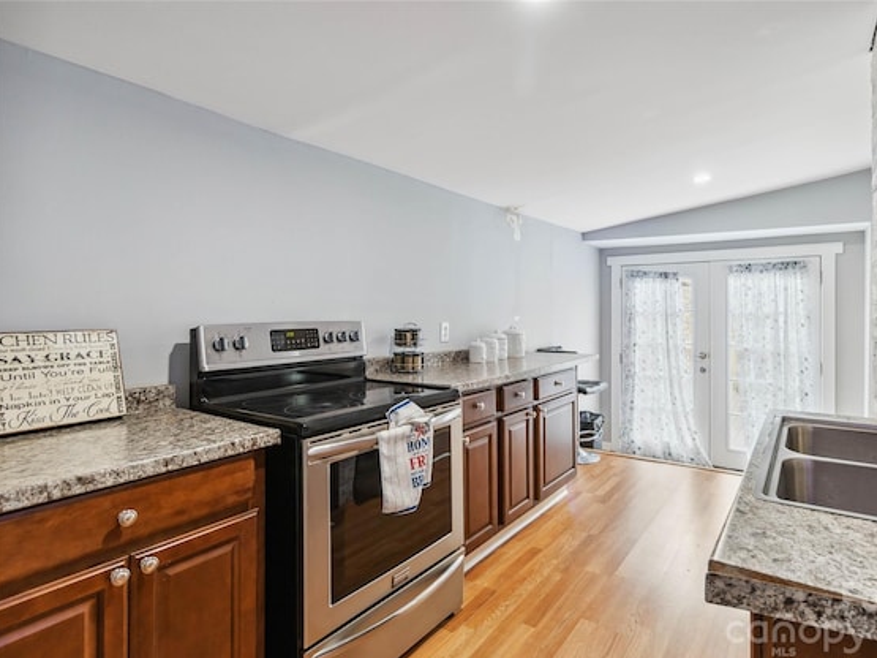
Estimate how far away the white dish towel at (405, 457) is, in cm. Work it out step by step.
Edge pixels: (405, 399), (405, 513)
Real span ≈ 39.2 cm
Span in the image = 513 - 399 = 114 px
Focal length ≈ 500 px
Depth = focal length · real span / span in the image = 500 · 39.2 / 114 = 171.9 cm
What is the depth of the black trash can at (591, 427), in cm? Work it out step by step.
Edge pixels: (591, 411), (591, 448)
Real span ≈ 32.2 cm
Span in the image = 448 - 411 = 37 px
Depth = focal length · real span / span in the image = 500 · 32.2 / 37 = 435.1 cm
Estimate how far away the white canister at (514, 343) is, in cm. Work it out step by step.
Edge pixels: (513, 325), (517, 358)
Real span ≈ 23.3 cm
Span in the image = √((517 - 513)² + (358 - 325)²) = 33 px
Depth = focal length · real span / span in the image = 500 · 23.3 / 33 = 353.0 cm
